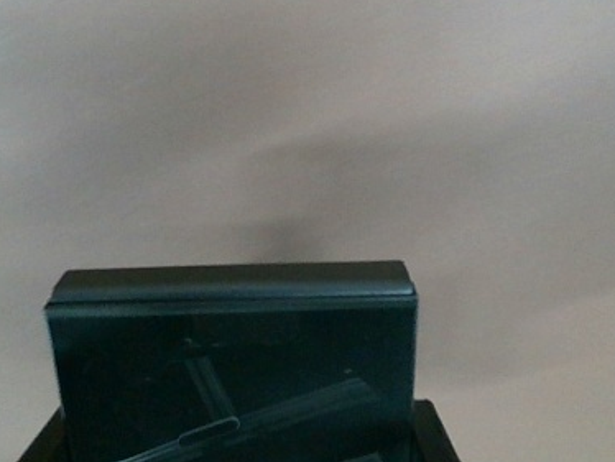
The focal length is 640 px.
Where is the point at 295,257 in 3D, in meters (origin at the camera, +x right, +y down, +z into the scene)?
(-0.004, 0.008, 0.194)

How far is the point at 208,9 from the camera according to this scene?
6.35 inches

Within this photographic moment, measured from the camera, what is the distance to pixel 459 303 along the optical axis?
0.201 m

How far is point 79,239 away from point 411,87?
0.108m

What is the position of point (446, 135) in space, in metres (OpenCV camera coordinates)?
(0.038, -0.027, 0.176)

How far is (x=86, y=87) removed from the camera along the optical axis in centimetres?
17.1

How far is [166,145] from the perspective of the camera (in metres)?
0.178

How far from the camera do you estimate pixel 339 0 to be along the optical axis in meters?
0.160

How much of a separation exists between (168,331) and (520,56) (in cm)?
11.4

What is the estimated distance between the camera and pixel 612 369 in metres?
0.212

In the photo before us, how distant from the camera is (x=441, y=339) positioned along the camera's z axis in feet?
0.678

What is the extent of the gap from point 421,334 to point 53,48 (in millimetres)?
139

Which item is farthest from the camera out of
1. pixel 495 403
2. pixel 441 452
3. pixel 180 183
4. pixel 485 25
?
pixel 495 403

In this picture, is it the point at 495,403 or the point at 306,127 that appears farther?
the point at 495,403

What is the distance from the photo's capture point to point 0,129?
176 millimetres

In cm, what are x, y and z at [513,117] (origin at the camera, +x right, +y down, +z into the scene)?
(5.6, -3.1, 17.4)

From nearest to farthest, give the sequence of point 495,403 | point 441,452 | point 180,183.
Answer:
1. point 441,452
2. point 180,183
3. point 495,403

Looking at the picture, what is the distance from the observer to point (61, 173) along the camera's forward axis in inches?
7.17

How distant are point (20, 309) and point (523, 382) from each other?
16.5cm

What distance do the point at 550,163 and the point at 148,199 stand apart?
11.5cm

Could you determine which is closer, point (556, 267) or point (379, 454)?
point (379, 454)

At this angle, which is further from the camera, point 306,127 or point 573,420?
point 573,420

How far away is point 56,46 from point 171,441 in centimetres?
10.6
